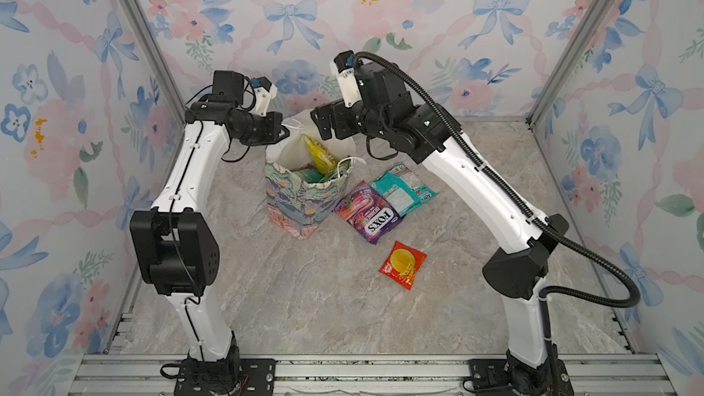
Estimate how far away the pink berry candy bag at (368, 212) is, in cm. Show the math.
Real span ~ 12.3 cm
Edges: (352, 228), (383, 197)
Span in the image = sqrt((383 - 352)**2 + (228 - 197)**2) = 44 px
Focal length ~ 370 px
Distance from the camera = focal length * real span / span in the image = 370 * 12.3 / 44 = 103.4 cm
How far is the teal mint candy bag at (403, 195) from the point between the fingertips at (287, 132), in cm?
36.9
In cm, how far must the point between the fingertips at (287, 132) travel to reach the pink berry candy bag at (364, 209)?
29.6
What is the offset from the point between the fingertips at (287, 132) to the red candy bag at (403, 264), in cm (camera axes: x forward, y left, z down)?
2.3, -28.1, 32.2
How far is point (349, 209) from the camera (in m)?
0.98
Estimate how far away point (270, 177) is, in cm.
81.5
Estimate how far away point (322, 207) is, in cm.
84.7
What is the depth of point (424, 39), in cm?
105.1
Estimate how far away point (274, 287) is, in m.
0.88
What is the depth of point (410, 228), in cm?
98.1
